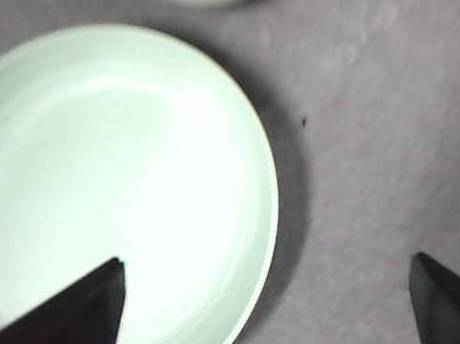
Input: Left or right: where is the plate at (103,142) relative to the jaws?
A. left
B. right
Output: A.
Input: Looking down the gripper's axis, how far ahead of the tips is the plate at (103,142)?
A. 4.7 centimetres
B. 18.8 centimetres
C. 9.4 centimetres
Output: B.
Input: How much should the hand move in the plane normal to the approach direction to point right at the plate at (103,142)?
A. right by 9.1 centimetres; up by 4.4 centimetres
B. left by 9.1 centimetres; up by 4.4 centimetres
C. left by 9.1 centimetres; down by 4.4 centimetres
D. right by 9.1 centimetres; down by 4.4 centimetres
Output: C.
